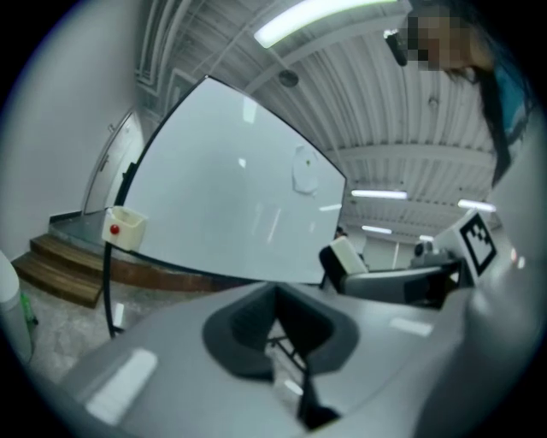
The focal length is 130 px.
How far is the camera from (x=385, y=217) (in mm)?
3668

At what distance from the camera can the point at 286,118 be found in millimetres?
1810

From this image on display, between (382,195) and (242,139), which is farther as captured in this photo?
(382,195)

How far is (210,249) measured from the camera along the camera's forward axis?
50.0 centimetres

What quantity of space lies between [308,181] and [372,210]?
4.08m

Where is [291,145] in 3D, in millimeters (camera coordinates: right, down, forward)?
(103, -426, 695)

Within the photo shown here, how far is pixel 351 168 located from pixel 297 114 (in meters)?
1.58

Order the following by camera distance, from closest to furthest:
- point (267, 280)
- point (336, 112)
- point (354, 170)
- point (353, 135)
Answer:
1. point (267, 280)
2. point (336, 112)
3. point (353, 135)
4. point (354, 170)

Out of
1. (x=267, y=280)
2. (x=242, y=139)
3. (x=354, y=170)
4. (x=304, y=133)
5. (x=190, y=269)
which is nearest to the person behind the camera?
(x=190, y=269)

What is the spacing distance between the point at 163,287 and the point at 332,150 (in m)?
3.42

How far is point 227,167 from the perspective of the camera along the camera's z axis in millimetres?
522

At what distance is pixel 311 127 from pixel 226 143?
196.7 cm

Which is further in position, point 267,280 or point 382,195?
point 382,195

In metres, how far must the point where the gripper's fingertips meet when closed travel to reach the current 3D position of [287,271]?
0.66

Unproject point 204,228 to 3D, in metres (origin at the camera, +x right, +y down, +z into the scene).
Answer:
(-0.282, 0.042, 0.486)

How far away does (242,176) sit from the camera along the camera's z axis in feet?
1.83

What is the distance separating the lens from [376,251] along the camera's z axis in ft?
15.25

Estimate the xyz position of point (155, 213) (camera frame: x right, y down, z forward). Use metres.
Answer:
(-0.447, -0.019, 0.387)

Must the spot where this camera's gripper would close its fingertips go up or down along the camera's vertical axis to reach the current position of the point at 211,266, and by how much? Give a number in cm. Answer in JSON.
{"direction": "down", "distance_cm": 15.3}

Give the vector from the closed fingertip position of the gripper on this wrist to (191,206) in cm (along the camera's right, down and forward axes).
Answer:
(-33.3, -10.0, 34.7)

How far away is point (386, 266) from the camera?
4279 mm

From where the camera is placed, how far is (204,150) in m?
0.47

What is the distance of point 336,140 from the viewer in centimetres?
189.0

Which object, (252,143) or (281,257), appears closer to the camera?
(252,143)

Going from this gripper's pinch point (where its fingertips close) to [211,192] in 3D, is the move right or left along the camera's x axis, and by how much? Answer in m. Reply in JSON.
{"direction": "left", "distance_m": 0.265}

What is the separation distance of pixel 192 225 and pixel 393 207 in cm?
446.3

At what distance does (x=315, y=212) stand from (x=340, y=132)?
1.76 m
